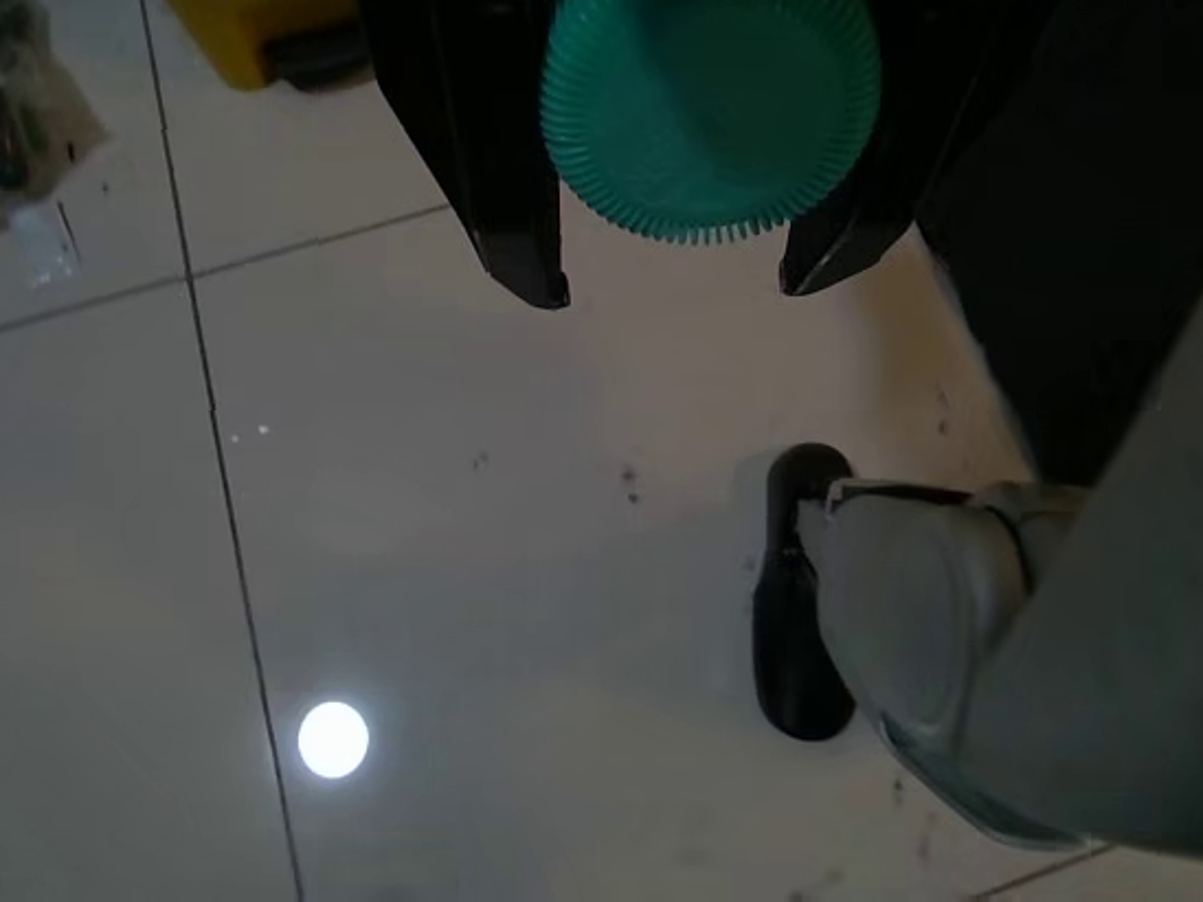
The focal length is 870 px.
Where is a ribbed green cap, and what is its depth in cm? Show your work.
Location: (710, 58)
Endpoints: (545, 47), (879, 47)
Apparent size = 879 - 545 = 334 px
Real size ≈ 2.6 cm
Depth = focal length × real size / apparent size = 870 × 2.6 / 334 = 6.8 cm
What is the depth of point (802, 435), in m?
0.636
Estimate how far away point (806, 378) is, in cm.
64.6
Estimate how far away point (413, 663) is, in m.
0.592
